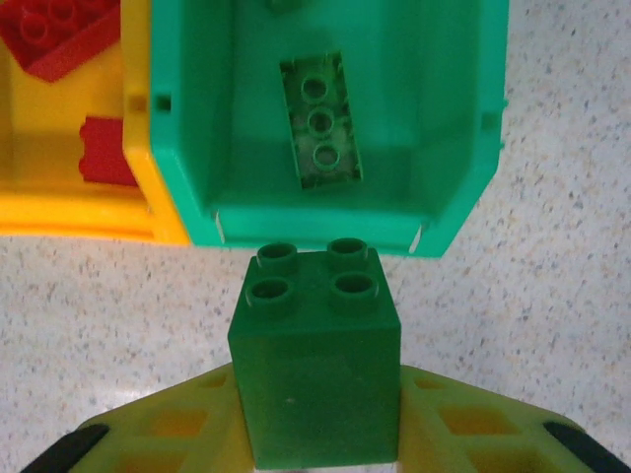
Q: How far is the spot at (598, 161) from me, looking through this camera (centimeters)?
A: 20.8 cm
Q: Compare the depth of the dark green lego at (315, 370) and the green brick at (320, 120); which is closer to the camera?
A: The dark green lego
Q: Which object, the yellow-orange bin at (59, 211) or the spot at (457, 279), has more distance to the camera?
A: The spot at (457, 279)
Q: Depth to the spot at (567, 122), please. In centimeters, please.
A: 20.6 cm
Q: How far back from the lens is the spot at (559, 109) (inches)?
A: 8.1 in
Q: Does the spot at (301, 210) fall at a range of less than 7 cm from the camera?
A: No
